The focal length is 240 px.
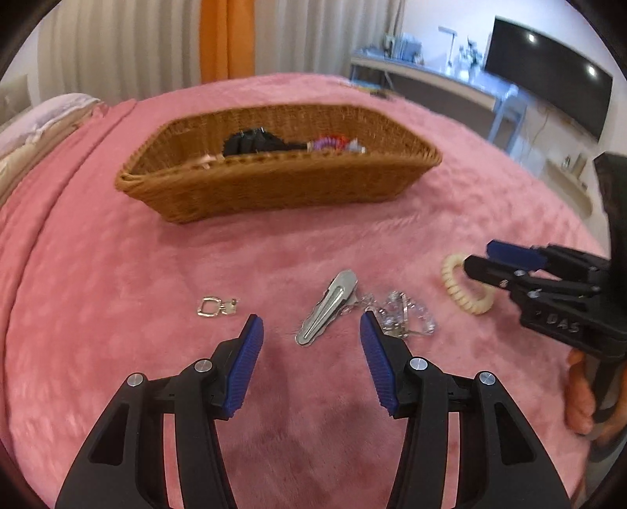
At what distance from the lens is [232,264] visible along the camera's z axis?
16.4 cm

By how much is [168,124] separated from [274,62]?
182.6cm

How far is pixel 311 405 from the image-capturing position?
0.347 ft

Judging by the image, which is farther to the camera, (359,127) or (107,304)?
(359,127)

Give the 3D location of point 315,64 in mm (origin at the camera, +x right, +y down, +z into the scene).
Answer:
(19, -1624, 1524)

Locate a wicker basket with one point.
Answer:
[274,188]

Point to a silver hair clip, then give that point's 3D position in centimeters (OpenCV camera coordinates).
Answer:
[327,307], at (0.8, 2.9, 14.0)

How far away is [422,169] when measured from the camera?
184mm

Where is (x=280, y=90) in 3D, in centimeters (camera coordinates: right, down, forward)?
(-10.8, -55.4, 64.6)

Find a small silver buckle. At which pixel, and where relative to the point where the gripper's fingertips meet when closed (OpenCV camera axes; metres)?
(213, 307), offset (-0.062, -0.005, 0.009)

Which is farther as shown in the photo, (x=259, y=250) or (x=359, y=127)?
(x=359, y=127)

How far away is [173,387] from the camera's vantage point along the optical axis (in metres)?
0.066

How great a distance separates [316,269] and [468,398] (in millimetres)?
125

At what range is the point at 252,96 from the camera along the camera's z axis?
56.2 centimetres

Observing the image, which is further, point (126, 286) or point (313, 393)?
point (126, 286)

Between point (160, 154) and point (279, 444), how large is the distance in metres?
0.268

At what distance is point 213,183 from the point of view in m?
0.150

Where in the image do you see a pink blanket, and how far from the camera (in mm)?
(117,274), 146 mm

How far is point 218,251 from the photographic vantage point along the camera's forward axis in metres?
0.171

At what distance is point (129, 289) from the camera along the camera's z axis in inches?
5.47

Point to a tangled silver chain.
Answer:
(407, 317)

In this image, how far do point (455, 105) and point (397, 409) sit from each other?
188.0 centimetres
